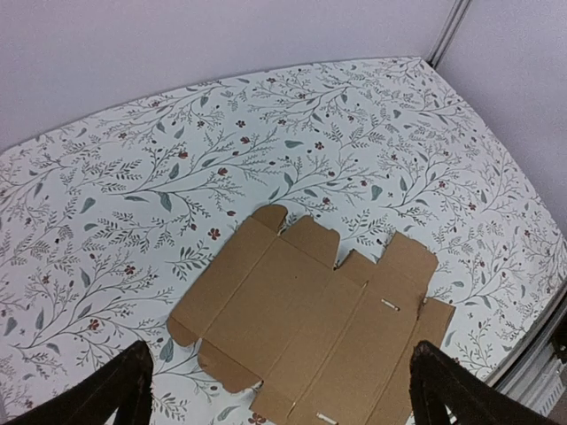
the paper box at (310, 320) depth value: 36.4 centimetres.
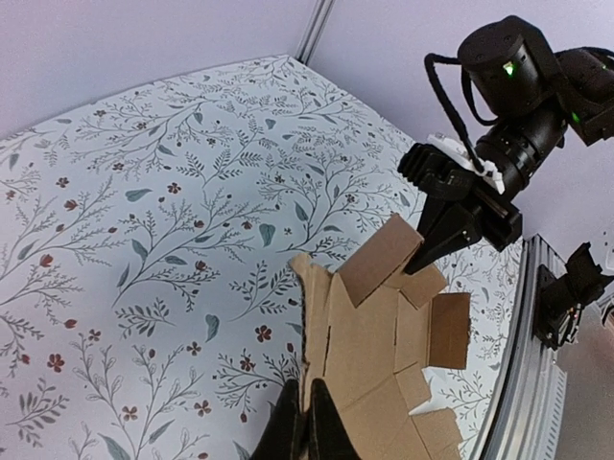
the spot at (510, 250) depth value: 55.1 centimetres.
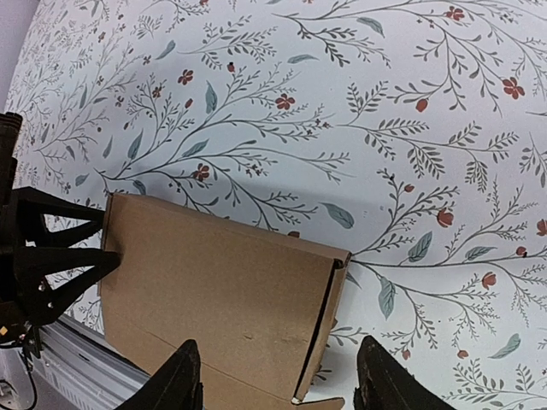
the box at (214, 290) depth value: 16.6 centimetres.
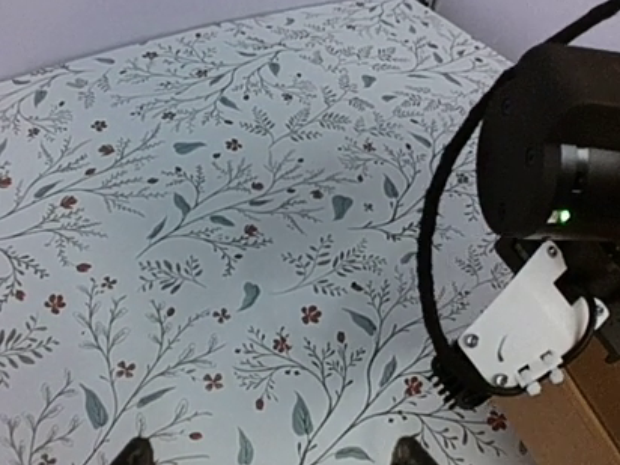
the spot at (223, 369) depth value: 35.4 centimetres.
